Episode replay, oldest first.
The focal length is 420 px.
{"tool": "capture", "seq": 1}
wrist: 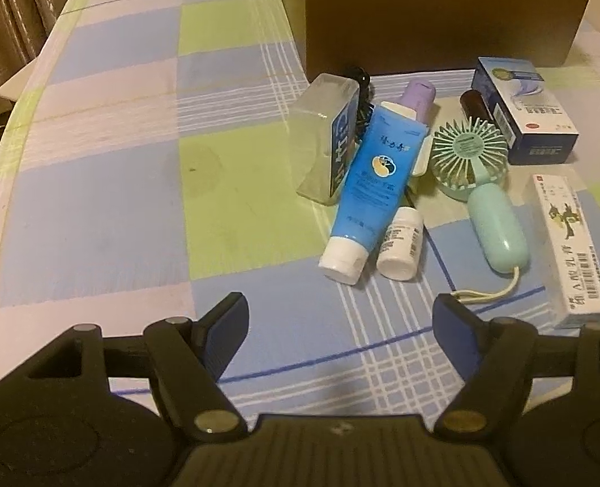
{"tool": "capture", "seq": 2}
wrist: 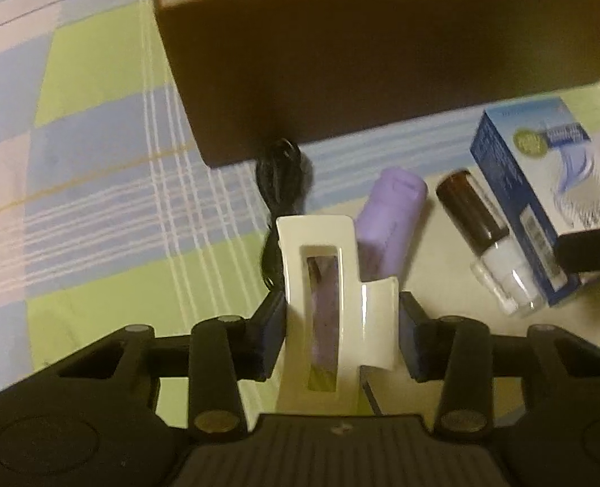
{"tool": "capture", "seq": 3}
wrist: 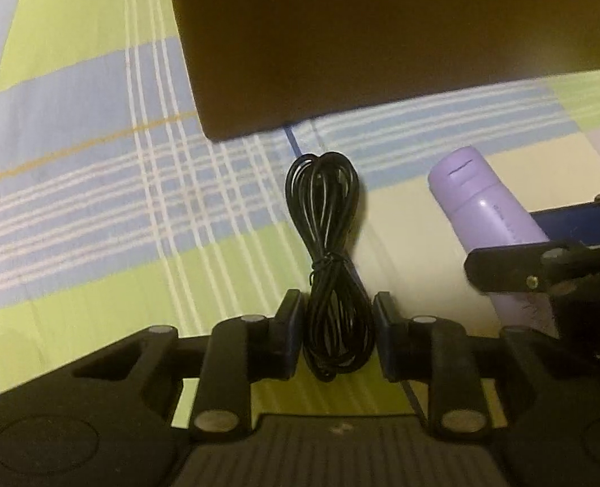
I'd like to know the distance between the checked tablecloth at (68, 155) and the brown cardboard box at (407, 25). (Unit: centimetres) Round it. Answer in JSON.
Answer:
{"estimate_cm": 18}
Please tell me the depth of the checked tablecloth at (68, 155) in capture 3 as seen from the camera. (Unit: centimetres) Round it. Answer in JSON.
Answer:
{"estimate_cm": 20}
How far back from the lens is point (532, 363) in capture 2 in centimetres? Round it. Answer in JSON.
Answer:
{"estimate_cm": 8}
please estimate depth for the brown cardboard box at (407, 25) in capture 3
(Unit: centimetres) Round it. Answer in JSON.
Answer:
{"estimate_cm": 16}
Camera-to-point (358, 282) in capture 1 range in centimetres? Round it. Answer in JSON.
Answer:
{"estimate_cm": 29}
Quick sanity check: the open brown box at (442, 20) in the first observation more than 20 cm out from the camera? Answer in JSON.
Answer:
{"estimate": true}
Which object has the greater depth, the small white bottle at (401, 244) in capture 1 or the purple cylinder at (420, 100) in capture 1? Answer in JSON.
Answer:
{"estimate": "purple cylinder"}
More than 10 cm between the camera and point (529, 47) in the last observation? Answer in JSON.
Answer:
{"estimate": true}
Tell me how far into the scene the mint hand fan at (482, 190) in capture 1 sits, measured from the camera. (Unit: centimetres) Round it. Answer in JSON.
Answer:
{"estimate_cm": 29}
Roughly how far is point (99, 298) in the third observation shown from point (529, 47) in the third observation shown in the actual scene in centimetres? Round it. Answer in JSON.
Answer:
{"estimate_cm": 26}
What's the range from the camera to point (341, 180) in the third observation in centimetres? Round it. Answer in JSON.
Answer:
{"estimate_cm": 18}
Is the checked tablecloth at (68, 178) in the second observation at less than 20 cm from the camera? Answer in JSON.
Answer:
{"estimate": false}
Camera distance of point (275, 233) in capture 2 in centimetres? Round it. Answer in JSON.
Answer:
{"estimate_cm": 22}
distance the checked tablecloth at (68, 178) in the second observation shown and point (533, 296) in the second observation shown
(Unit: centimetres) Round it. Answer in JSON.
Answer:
{"estimate_cm": 30}
